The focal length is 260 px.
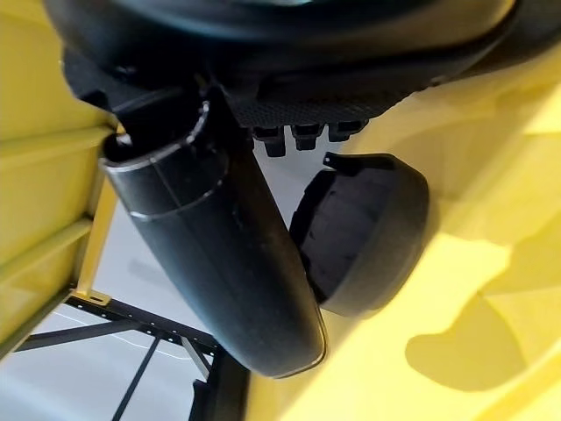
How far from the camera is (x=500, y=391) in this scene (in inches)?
4.59

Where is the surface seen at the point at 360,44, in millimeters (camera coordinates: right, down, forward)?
(15, -32, 48)

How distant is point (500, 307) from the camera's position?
132 mm

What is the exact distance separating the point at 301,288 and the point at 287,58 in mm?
61

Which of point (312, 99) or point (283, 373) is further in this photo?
point (283, 373)

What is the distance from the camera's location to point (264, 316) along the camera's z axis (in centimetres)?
7.3

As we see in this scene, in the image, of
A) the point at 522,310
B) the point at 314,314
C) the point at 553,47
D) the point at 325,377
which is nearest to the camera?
the point at 314,314

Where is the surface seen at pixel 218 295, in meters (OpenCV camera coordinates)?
(-0.016, 0.020, 0.067)

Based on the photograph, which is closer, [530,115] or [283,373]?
[283,373]

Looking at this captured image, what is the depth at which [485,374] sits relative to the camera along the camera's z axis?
0.12m

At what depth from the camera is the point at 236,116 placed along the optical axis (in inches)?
2.88

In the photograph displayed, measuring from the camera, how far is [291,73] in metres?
0.05

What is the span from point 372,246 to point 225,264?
0.452 feet

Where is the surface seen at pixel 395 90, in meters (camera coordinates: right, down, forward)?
(0.026, -0.029, 0.061)

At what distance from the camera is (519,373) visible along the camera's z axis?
0.11 metres

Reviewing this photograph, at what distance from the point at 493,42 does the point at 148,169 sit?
72mm

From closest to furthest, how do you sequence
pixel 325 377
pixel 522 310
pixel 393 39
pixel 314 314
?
pixel 393 39, pixel 314 314, pixel 522 310, pixel 325 377

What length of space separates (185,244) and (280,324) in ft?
0.12

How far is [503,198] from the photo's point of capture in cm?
15.5

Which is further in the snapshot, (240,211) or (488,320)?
(488,320)

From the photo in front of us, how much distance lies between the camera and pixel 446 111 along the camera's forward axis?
233 mm

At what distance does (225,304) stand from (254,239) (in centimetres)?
2.0

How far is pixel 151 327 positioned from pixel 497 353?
0.76 m
